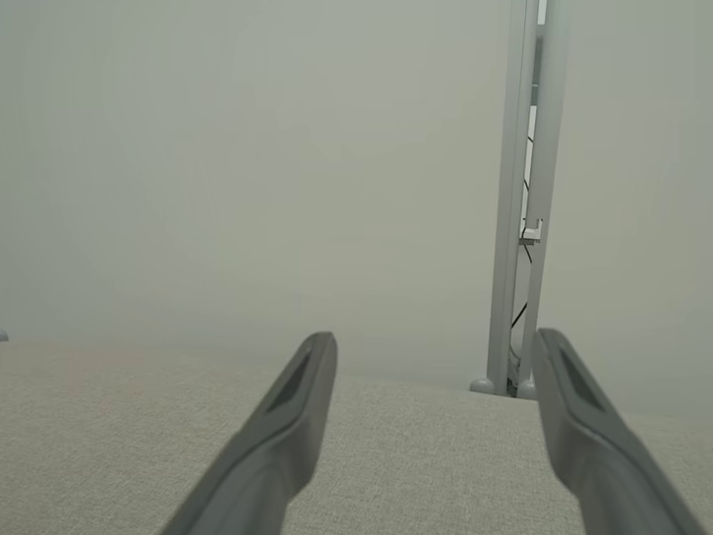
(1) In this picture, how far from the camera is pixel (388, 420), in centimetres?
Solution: 41.5 centimetres
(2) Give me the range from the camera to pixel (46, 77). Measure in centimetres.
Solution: 87.3 centimetres
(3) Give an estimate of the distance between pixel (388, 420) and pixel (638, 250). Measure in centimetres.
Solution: 45.1 centimetres
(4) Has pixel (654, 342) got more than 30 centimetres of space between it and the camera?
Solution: Yep
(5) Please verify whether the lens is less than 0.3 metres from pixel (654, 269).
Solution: Nope
